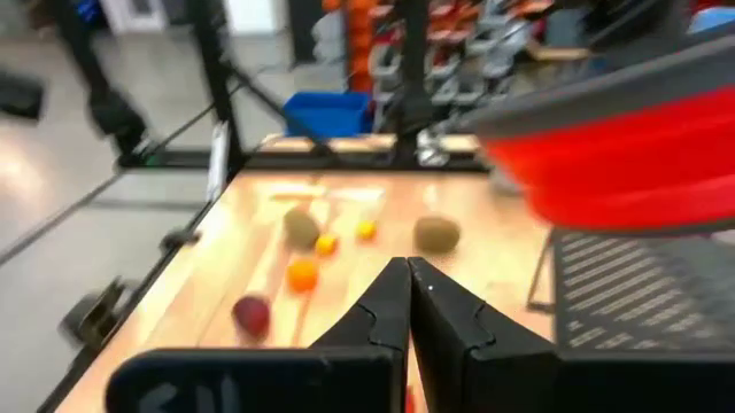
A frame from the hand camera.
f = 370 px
If this photo were rotated 180 degrees, which would then sit nearer the bottom edge, the dark red ball or the brownish-green oval fruit located at (434, 230)?
=> the brownish-green oval fruit
Turn the photo upside down with a half-turn. Is the brownish-green oval fruit located at (434, 230) then to the right or left of the dark red ball?
=> left
Facing the camera, which way do I nudge the brownish-green oval fruit located at (434, 230) so it gets nearer the dark red ball, my left or right?
=> right
